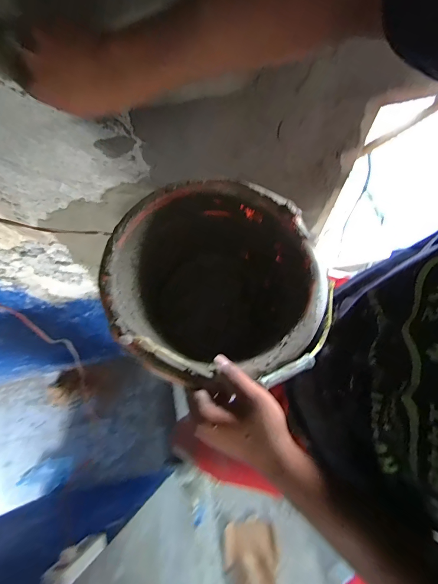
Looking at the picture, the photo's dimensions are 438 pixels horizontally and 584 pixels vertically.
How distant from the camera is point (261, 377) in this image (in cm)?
39.4

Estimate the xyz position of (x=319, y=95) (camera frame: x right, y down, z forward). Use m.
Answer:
(0.167, -0.327, 0.561)

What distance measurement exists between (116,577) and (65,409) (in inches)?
56.57

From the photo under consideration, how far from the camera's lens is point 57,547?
1.052m

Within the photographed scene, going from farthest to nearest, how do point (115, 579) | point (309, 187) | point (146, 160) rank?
point (115, 579) → point (309, 187) → point (146, 160)

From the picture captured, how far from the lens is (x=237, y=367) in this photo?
0.387 m

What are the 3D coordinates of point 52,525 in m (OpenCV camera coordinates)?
(-0.577, 0.813, 1.176)

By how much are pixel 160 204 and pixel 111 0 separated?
23.8 cm

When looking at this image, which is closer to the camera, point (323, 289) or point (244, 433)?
point (244, 433)

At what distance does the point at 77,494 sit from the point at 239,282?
1.357m

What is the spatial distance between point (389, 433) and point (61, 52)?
498 mm

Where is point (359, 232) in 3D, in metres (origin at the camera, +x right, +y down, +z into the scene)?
(0.495, -0.210, 1.196)

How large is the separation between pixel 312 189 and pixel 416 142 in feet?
1.062

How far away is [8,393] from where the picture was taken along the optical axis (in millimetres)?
2314

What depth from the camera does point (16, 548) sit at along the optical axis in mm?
1015

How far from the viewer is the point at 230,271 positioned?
0.620 meters

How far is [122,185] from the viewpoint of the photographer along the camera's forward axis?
720 millimetres

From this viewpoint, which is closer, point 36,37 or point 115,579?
point 36,37

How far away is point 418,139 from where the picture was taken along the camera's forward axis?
865mm

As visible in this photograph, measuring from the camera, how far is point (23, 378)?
231.1 cm

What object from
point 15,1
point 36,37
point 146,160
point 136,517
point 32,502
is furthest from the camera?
point 32,502

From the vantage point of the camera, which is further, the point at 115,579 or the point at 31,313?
the point at 31,313

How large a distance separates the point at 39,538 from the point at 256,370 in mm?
1165
